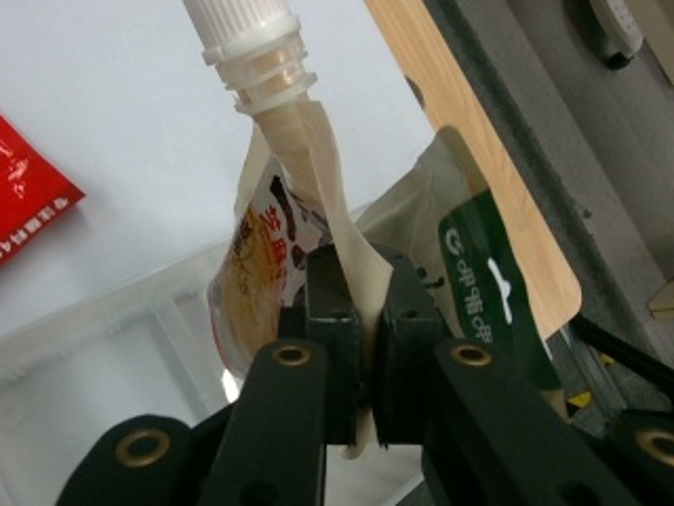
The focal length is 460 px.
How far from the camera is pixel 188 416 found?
0.26 m

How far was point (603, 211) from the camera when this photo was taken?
1.41 meters

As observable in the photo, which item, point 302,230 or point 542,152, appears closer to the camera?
point 302,230

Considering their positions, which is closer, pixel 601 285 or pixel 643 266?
pixel 601 285

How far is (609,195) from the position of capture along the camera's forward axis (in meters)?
1.44

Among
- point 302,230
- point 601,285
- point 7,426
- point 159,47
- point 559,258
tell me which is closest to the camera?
point 302,230

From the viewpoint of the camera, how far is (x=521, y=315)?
6.48 inches

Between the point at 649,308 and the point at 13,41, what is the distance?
1.59 m

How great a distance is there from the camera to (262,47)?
79 mm

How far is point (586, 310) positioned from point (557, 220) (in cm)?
26.2

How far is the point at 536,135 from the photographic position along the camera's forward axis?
137.8cm

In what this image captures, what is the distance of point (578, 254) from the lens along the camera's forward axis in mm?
1329

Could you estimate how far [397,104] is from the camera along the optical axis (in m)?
0.38

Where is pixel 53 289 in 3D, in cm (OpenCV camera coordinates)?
(-15.8, 2.1, 24.5)

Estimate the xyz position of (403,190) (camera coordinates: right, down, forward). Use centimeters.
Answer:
(3.1, -3.0, 22.1)

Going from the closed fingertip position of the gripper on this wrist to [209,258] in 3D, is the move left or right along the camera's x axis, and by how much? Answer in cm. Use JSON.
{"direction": "left", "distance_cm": 8.3}

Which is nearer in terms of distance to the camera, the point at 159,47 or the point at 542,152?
the point at 159,47

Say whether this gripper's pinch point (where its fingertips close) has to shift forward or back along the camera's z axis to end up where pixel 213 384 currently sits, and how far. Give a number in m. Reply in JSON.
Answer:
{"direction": "forward", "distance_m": 0.155}

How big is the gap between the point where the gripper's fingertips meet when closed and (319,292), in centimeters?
2.5

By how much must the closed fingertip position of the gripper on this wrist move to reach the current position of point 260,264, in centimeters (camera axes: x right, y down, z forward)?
(-2.9, -0.3, 4.1)

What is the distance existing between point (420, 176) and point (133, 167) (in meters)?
0.18

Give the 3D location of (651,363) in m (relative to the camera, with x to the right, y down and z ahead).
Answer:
(0.739, 0.261, 1.111)

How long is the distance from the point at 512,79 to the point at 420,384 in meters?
1.51

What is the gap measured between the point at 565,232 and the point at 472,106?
3.369 ft

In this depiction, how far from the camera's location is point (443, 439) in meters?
0.07

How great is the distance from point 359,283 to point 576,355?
1331mm

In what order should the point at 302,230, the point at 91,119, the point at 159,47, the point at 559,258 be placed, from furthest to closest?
1. the point at 559,258
2. the point at 159,47
3. the point at 91,119
4. the point at 302,230
